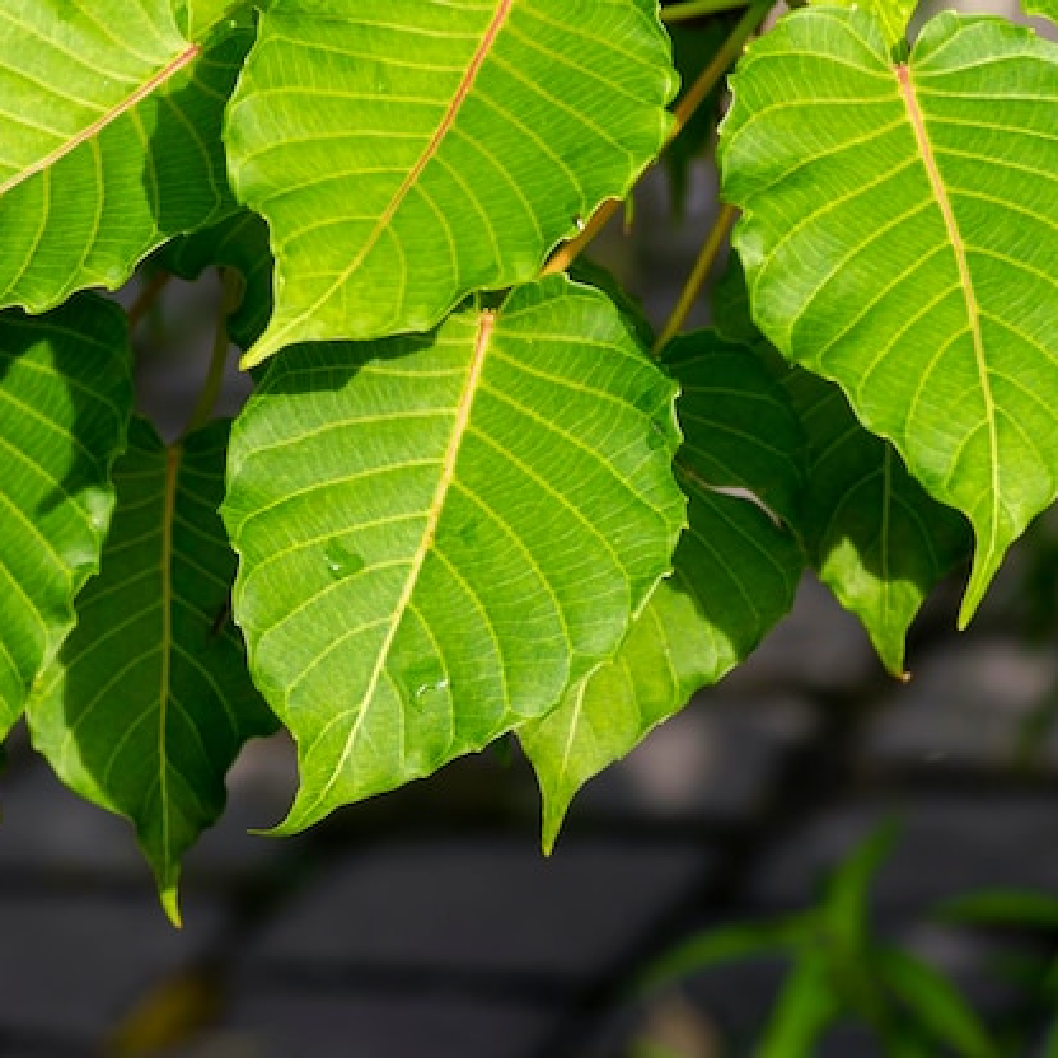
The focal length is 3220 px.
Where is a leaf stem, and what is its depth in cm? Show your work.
Location: (217, 352)
Endpoints: (186, 436), (237, 273)
Span in the image = √((237 − 186)² + (436 − 273)²) = 171 px
Physical span ≈ 3.5 cm
Depth = focal length × physical span / span in the image = 3220 × 3.5 / 171 = 65.9 cm
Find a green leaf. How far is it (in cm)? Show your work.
Location: (448, 532)
Endpoints: (286, 827), (611, 303)
Span in the image = √((611 − 286)² + (827 − 303)²) = 617 px
Physical span ≈ 10.9 cm
Depth = focal length × physical span / span in the image = 3220 × 10.9 / 617 = 56.9 cm
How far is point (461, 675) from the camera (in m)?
0.56
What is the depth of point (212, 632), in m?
0.64
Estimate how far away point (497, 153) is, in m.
0.56
